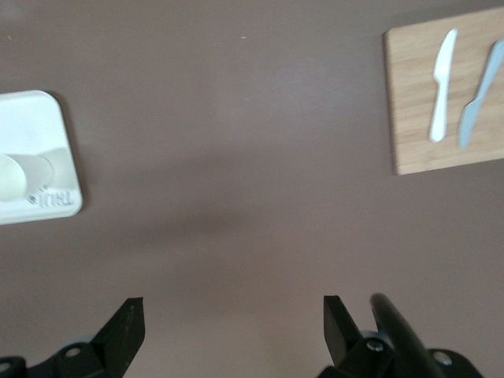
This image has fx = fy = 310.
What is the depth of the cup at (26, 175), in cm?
51.1
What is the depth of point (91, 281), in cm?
59.2
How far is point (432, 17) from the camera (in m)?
0.489
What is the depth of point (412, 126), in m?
0.515
